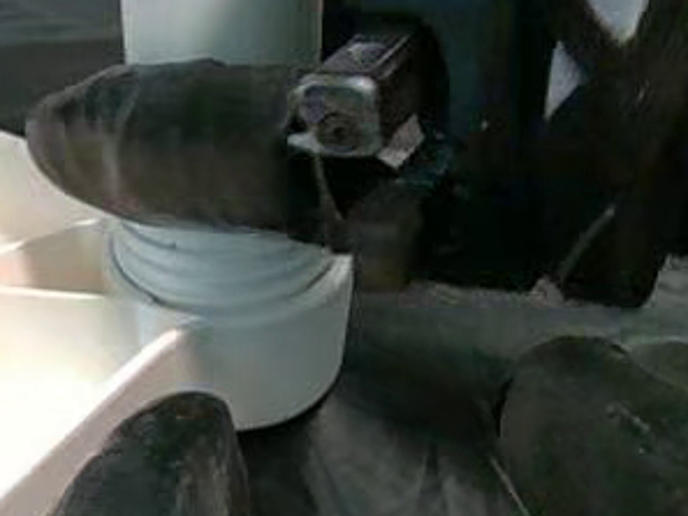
What's the camera's distance to the spot at (527, 28) in centimetres?

11.8 cm

Report the depth value at the spot at (376, 54). (in centimetres)

12.0 cm

Work out how far the spot at (441, 503) is from the camera's viewpoint. (in centimetres)

16.4 cm

Now find how far the spot at (589, 160) is from the spot at (198, 10). (in centimetres)

6.0 cm

Could you work out the distance between the spot at (527, 28) and the spot at (441, 503) in centimetres?

8.5 cm

is the spot at (144, 297) closer than 30 cm to the camera
Yes or no?

yes

Camera-to-spot at (198, 10) range in centimetres?

13.7 cm

Which sits further from the lens, the spot at (218, 382) or the spot at (589, 160)?

the spot at (218, 382)

